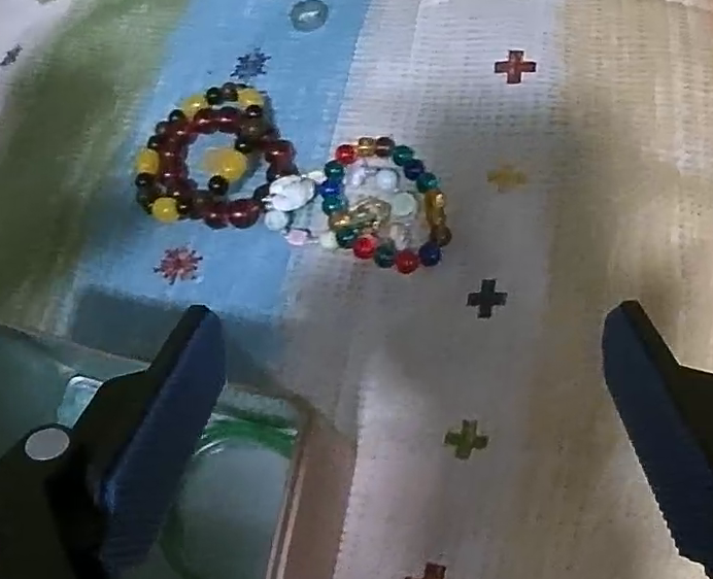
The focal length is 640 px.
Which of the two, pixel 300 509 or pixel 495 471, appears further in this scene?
pixel 495 471

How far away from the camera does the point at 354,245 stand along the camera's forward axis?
269mm

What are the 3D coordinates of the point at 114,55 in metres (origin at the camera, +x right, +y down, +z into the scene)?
(-0.150, -0.134, 0.346)

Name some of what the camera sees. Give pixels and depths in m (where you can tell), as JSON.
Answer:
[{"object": "small clear glass bead", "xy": [310, 15]}, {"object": "green bangle", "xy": [221, 518]}, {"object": "open wooden box", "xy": [277, 559], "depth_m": 0.172}]

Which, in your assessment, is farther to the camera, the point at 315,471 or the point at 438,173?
the point at 438,173

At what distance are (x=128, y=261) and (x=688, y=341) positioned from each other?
0.827 feet

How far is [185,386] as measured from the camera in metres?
0.102

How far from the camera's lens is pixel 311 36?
12.60 inches

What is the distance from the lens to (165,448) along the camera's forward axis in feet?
0.304

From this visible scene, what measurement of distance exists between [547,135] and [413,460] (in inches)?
6.00

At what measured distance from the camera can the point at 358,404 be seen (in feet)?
0.815

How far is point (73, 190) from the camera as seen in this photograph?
0.314 m

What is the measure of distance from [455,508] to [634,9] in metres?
0.256

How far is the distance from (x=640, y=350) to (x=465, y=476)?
0.459ft

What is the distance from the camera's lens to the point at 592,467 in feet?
0.711

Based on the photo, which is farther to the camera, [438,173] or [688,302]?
[438,173]

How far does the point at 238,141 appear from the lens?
30.5 cm

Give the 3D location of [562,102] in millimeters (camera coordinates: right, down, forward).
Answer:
(95, -85, 273)
